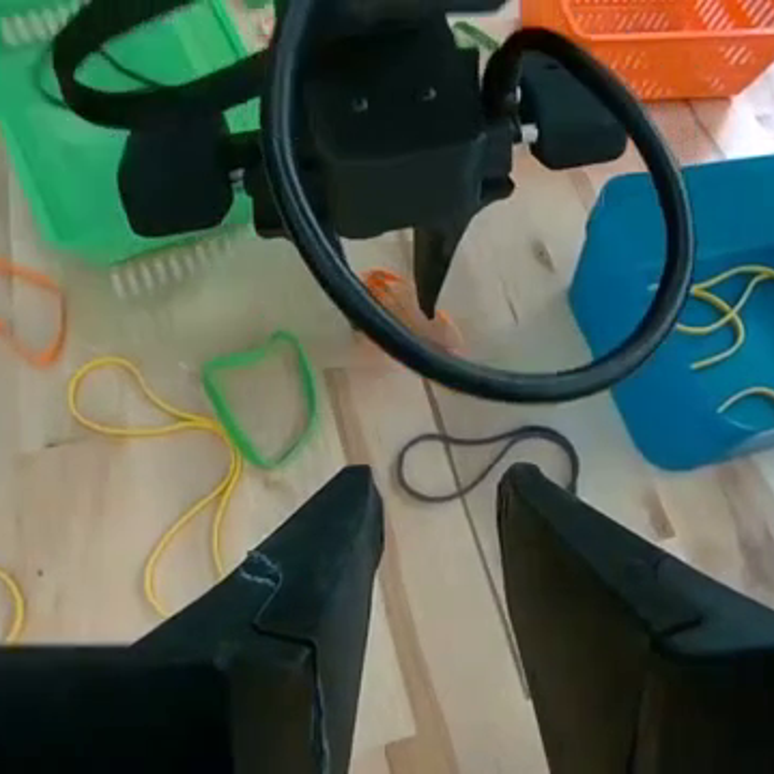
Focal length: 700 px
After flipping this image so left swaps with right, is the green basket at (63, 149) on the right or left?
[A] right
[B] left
[A] right
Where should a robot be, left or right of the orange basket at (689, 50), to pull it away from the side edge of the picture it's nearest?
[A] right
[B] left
[B] left
